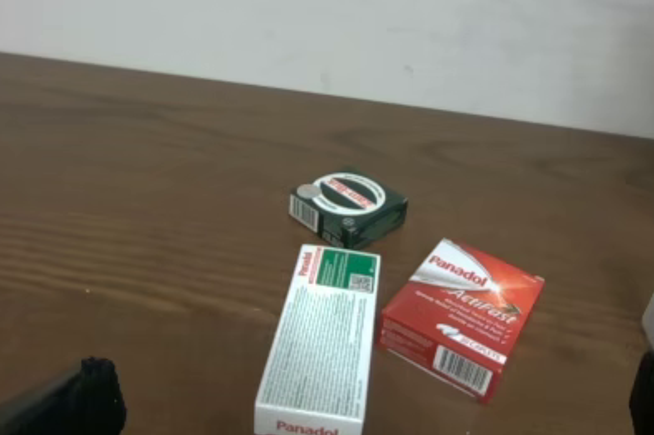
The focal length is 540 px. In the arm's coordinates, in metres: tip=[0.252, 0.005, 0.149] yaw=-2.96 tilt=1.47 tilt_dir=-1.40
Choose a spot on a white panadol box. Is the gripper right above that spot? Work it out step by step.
White panadol box: pixel (314, 382)
Spot straight below the gripper: below the image
Error right in the image ~ -0.005 m
Error up in the image ~ 0.108 m
Image right, in the arm's axes = (cos(yaw), sin(yaw)) = (cos(-2.96), sin(-2.96)) = (-0.984, -0.181)
Image up, in the arm's axes = (-sin(yaw), cos(yaw)) = (0.181, -0.984)
Move = error right * image right + error up * image up = -0.005 * (-0.984, -0.181) + 0.108 * (0.181, -0.984) = (0.024, -0.105) m
Goal = tip + move = (0.252, 0.005) + (0.024, -0.105) = (0.276, -0.100) m
Length of the move = sqrt(0.024**2 + (-0.105)**2) = 0.108 m
Lined up (within 0.02 m)? 0.108 >= 0.02, so no
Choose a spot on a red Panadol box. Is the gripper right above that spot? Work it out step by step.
Red Panadol box: pixel (457, 312)
Spot straight below the gripper: below the image
Error right in the image ~ 0.070 m
Error up in the image ~ 0.158 m
Image right, in the arm's axes = (cos(yaw), sin(yaw)) = (cos(-2.96), sin(-2.96)) = (-0.984, -0.181)
Image up, in the arm's axes = (-sin(yaw), cos(yaw)) = (0.181, -0.984)
Move = error right * image right + error up * image up = 0.070 * (-0.984, -0.181) + 0.158 * (0.181, -0.984) = (-0.040, -0.168) m
Goal = tip + move = (0.252, 0.005) + (-0.040, -0.168) = (0.212, -0.163) m
Length of the move = sqrt((-0.040)**2 + (-0.168)**2) = 0.173 m
Lined up (within 0.02 m)? 0.173 >= 0.02, so no
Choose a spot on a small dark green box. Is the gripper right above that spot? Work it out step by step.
Small dark green box: pixel (347, 206)
Spot straight below the gripper: below the image
Error right in the image ~ 0.005 m
Error up in the image ~ 0.256 m
Image right, in the arm's axes = (cos(yaw), sin(yaw)) = (cos(-2.96), sin(-2.96)) = (-0.984, -0.181)
Image up, in the arm's axes = (-sin(yaw), cos(yaw)) = (0.181, -0.984)
Move = error right * image right + error up * image up = 0.005 * (-0.984, -0.181) + 0.256 * (0.181, -0.984) = (0.041, -0.253) m
Goal = tip + move = (0.252, 0.005) + (0.041, -0.253) = (0.293, -0.248) m
Length of the move = sqrt(0.041**2 + (-0.253)**2) = 0.256 m
Lined up (within 0.02 m)? 0.256 >= 0.02, so no
